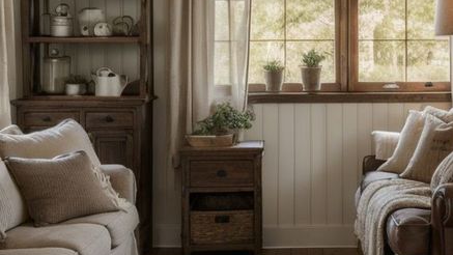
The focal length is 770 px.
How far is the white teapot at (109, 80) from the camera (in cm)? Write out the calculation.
Edges: (92, 81), (127, 81)
Real size ~ 22.3 cm
Apparent size = 127 - 92 = 35 px
Depth = focal length * real size / apparent size = 770 * 22.3 / 35 = 490.6 cm
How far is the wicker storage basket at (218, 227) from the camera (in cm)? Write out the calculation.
Edges: (190, 228), (254, 227)
Real size ~ 40.2 cm
Apparent size = sqrt((254 - 190)**2 + (228 - 227)**2) = 64 px
Depth = focal length * real size / apparent size = 770 * 40.2 / 64 = 483.7 cm
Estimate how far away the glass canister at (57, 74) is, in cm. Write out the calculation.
Edges: (55, 47), (54, 94)
Real size ~ 31.5 cm
Apparent size = sqrt((55 - 54)**2 + (94 - 47)**2) = 47 px
Depth = focal length * real size / apparent size = 770 * 31.5 / 47 = 516.1 cm
